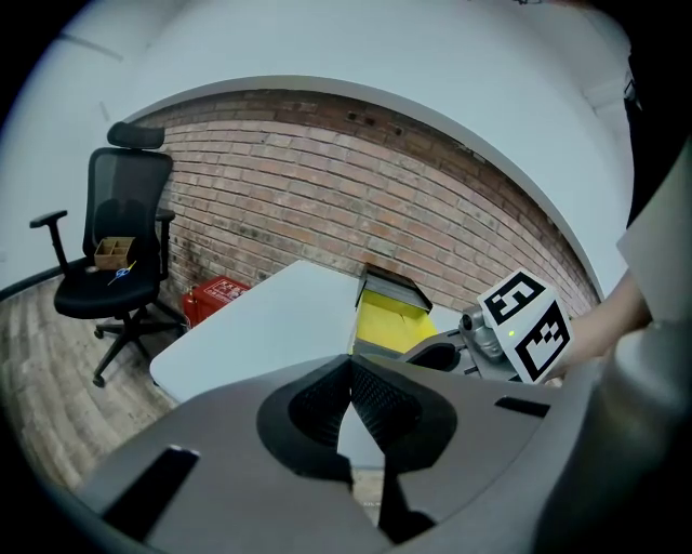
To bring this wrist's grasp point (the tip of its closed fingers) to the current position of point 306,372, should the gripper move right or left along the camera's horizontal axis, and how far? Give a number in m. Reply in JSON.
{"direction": "left", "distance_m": 0.029}

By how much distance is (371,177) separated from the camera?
573mm

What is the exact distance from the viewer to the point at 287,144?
0.54 meters

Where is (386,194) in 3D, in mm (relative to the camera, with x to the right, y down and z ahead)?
(149, -321, 587)

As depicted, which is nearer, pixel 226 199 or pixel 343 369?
pixel 343 369

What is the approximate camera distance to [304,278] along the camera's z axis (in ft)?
1.63

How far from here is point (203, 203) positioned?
61.8 cm

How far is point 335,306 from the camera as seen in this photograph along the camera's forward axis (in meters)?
0.41

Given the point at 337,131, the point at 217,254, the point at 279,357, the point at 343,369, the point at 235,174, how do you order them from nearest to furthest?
the point at 343,369 → the point at 279,357 → the point at 337,131 → the point at 235,174 → the point at 217,254

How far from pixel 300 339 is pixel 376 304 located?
258 millimetres

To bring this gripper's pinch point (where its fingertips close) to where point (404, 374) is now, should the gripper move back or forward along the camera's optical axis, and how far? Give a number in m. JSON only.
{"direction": "back", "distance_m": 0.039}

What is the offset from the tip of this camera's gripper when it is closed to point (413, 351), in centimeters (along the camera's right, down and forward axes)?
(7.4, 4.0, 7.7)

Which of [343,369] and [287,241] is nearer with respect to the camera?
[343,369]

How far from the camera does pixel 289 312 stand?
31.9cm

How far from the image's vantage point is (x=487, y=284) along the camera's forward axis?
667 mm

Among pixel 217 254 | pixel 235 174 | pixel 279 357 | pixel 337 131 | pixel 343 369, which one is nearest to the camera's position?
pixel 343 369

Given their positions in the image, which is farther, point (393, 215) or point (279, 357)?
point (393, 215)

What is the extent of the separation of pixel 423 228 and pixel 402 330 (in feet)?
1.43

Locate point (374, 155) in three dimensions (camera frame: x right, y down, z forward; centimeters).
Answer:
(10.3, -47.1, 54.5)

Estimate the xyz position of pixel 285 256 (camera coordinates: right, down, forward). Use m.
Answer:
(-0.267, -0.085, 0.675)

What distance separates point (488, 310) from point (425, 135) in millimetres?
734

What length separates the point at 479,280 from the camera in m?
0.66

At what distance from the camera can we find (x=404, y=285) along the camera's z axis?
552 mm

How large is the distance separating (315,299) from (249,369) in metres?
0.24

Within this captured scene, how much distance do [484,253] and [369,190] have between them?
60.0 cm

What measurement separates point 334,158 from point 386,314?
0.60m

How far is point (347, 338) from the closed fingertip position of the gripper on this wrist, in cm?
21.2
